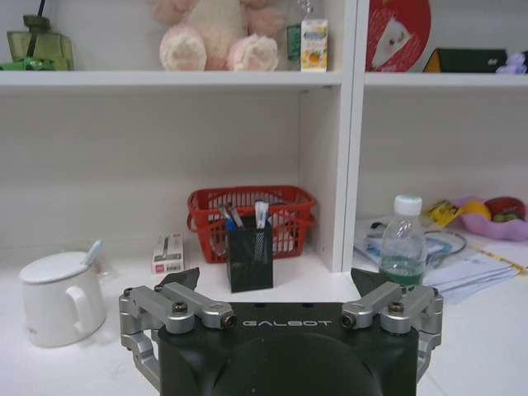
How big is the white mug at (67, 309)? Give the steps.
Physical span: about 12.3 cm
Opposite edges: (59, 252), (72, 343)
Span in the image = sqrt((72 - 59)^2 + (343 - 252)^2) = 92 px
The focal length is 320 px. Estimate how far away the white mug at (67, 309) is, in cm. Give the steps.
Distance from the camera = focal length * physical span / span in the image = 320 * 12.3 / 92 = 42.8 cm
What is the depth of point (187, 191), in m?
0.745
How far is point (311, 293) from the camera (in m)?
0.526
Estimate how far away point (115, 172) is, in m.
0.707
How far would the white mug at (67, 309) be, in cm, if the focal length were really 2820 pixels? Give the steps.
Distance from the camera = focal length * physical span / span in the image = 2820 * 12.3 / 92 = 377.0 cm
